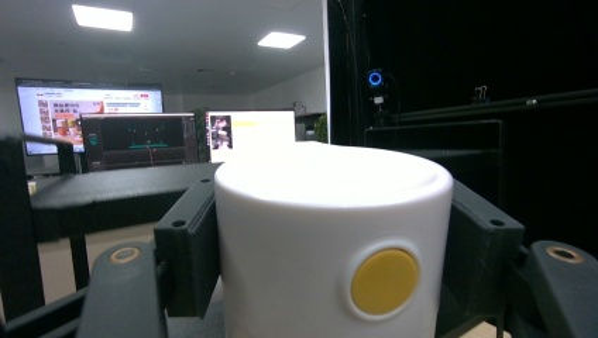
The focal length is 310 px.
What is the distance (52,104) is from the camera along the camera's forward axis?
4.041 metres

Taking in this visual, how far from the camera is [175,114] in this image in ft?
5.610

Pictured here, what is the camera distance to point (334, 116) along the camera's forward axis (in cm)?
135.9

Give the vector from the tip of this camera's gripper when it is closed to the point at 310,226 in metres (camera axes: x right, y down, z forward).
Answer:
(-0.007, 0.003, -0.055)

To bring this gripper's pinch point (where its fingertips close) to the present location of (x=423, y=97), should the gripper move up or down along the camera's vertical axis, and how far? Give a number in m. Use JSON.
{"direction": "up", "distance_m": 0.275}

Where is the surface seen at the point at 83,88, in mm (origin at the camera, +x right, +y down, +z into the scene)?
(-2996, -1142, 4239)

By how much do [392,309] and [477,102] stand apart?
1.097 m

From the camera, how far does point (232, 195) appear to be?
0.068 meters

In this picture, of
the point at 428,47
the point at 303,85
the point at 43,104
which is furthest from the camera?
the point at 303,85

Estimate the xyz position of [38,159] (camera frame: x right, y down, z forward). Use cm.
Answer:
(-362.2, -13.8, 423.3)

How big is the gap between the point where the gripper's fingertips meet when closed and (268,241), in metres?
0.054

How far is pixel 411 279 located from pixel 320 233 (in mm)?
22

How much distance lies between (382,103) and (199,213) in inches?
49.89

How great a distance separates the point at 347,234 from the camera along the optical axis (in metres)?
0.058

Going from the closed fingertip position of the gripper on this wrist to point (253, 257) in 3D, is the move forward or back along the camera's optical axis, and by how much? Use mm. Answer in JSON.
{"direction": "back", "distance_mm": 48}

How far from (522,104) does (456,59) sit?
0.287 metres

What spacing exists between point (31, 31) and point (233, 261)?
17.794ft

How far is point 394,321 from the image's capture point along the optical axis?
65 mm

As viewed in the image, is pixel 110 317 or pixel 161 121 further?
pixel 161 121

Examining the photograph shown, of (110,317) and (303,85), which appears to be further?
(303,85)

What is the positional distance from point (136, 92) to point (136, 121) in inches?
138.77

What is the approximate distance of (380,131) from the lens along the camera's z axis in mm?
1260

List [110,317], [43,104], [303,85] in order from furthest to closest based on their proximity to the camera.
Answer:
[303,85] > [43,104] > [110,317]

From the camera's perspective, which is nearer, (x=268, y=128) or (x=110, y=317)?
(x=110, y=317)

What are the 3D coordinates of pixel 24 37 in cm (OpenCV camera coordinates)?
(-361.0, -174.8, 401.5)

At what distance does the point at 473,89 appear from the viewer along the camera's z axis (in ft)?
3.240

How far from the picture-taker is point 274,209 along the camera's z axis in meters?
0.061
